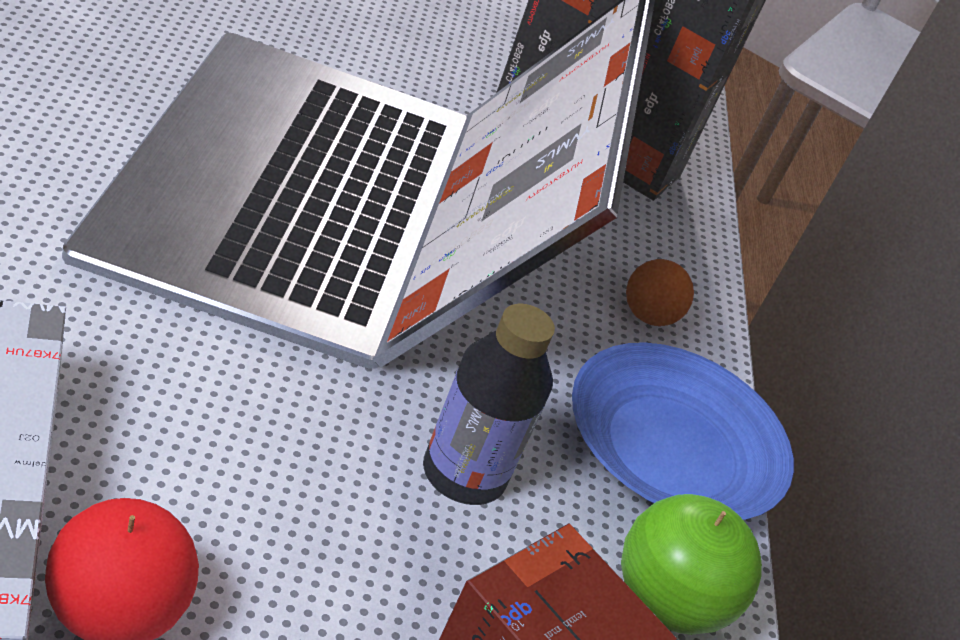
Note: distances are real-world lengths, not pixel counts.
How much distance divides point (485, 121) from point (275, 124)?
0.536 feet

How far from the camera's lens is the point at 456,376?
2.360 ft

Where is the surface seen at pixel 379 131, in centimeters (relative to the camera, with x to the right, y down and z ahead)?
(-7.9, -14.8, 99.1)

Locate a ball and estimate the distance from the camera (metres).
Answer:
(660,292), 0.897 metres

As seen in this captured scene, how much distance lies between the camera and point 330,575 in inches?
27.09

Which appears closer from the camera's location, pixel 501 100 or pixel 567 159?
pixel 567 159

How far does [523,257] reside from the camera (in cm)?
74.1

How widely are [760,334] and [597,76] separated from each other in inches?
46.69

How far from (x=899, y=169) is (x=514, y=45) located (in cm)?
77.7

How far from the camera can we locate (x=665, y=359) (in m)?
0.875

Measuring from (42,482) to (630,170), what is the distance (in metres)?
0.596

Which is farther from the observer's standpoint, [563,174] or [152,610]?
[563,174]

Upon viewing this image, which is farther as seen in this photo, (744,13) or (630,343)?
(744,13)

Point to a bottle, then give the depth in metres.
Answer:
[492,408], 0.700 metres

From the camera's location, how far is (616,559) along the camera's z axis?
0.755 metres

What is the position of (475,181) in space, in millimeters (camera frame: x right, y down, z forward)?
(-3, -99, 905)

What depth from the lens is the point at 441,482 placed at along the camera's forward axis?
749mm

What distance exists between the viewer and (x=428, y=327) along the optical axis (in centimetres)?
78.0

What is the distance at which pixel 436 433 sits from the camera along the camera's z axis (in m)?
0.745
